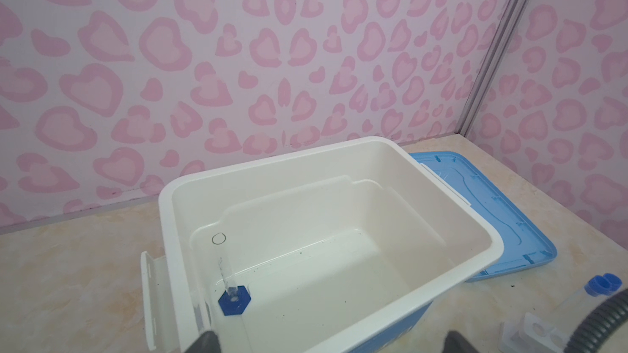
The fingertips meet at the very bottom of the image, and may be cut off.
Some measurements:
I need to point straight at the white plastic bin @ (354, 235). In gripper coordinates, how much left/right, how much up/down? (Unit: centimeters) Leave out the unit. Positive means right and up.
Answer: [5.3, -22.0]
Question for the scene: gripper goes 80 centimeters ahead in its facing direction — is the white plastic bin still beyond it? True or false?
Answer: False.
